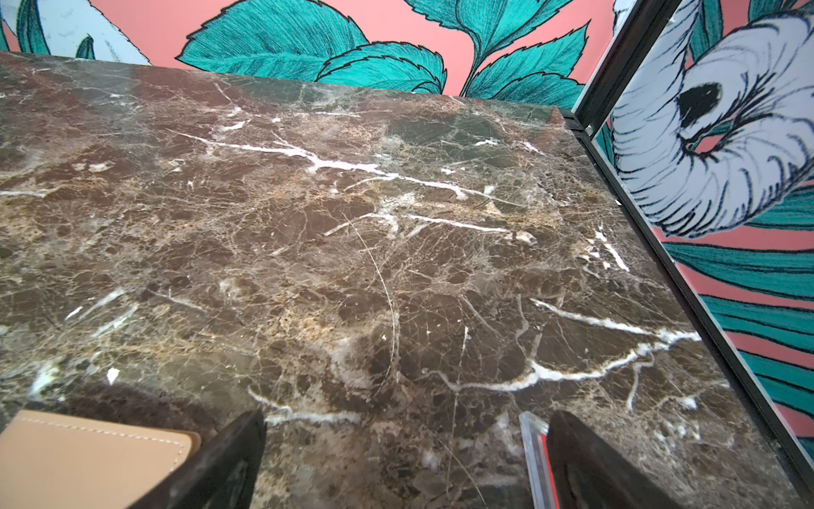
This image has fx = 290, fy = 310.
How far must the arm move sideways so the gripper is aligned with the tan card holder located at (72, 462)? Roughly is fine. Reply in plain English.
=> Something like 137 mm left.
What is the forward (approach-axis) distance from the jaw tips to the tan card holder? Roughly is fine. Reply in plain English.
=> Close to 11 mm.
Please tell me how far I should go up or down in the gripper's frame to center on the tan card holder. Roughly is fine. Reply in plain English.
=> Should be 34 mm down.
